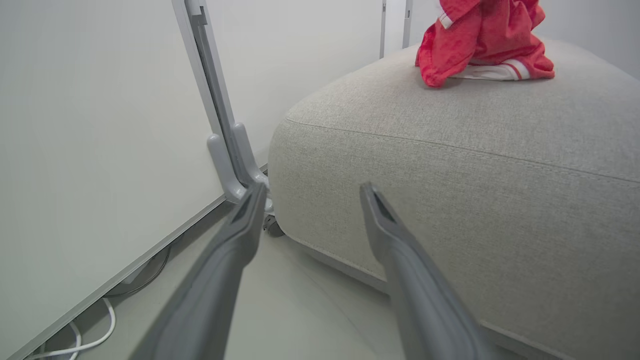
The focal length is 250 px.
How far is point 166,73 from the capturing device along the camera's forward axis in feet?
1.526

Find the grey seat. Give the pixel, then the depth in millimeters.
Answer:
(450, 165), 251 millimeters

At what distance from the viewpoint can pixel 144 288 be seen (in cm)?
52.3

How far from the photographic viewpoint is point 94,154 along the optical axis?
394 mm

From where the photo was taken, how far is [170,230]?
0.543 metres

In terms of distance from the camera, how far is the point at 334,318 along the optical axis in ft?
1.461

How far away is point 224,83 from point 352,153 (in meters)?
0.430

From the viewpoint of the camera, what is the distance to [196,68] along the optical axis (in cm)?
51.5

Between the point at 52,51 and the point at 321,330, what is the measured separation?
601mm

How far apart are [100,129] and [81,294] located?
0.296m

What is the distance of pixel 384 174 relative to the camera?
28.8 cm

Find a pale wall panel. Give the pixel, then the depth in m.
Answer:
[100,125], 0.394 m

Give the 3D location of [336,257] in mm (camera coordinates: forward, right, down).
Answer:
(406, 27, 141)

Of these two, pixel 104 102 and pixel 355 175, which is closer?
pixel 355 175

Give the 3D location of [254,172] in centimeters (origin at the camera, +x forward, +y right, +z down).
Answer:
(71.9, -19.2, -0.1)

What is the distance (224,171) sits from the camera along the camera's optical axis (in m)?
0.636

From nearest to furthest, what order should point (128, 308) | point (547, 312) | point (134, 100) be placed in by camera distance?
point (547, 312) → point (134, 100) → point (128, 308)

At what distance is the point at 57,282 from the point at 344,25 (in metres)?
1.114

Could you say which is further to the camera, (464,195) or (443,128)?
(443,128)
